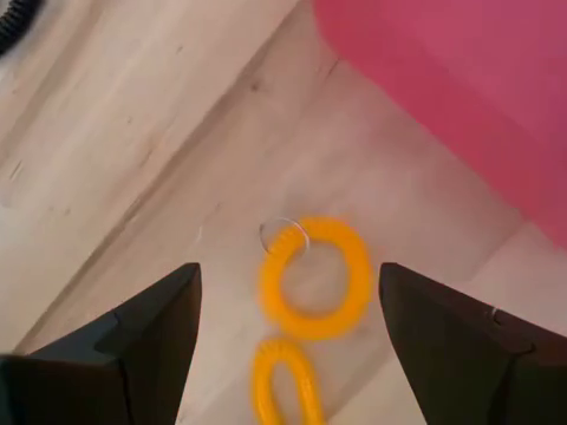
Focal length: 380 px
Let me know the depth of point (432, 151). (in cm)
Estimated at 18.2 cm.
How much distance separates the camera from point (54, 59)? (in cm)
Somewhere near 18.0 cm.
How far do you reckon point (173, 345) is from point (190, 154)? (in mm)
I get 121 mm.
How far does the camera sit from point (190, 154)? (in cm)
Looks like 18.3 cm.
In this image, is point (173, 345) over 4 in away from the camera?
No.
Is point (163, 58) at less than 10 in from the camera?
Yes.
